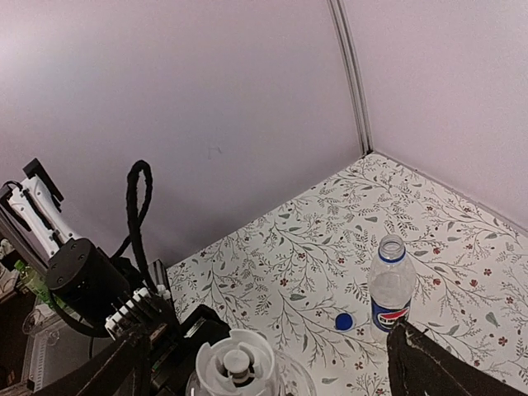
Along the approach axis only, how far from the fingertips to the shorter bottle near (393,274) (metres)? 0.151 m
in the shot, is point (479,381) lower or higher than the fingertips lower
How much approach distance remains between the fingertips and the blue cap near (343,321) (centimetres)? 24.6 cm
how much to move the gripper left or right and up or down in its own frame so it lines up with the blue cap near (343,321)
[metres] right 0.136 m / down 0.296 m
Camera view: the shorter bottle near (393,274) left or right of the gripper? right
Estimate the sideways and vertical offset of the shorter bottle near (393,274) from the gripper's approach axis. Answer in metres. right 0.138 m / down 0.107 m
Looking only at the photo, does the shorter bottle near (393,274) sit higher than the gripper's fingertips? yes
